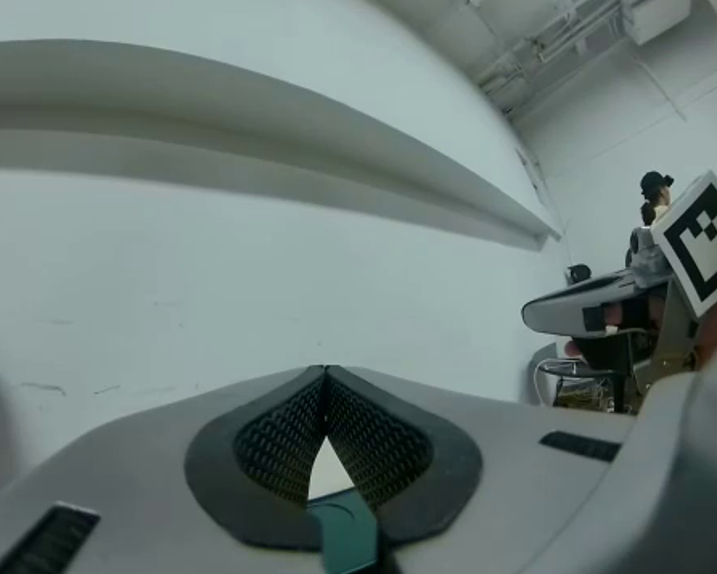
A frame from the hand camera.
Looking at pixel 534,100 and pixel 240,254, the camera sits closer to pixel 240,254.
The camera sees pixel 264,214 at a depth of 431 mm.
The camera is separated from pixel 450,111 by 840 mm.
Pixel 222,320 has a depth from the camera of 355 mm.
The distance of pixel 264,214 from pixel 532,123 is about 3438 mm.
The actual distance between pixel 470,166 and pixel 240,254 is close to 783 mm.
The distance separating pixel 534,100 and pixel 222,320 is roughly 3679 mm.
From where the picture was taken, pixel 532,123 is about 2229 mm away.
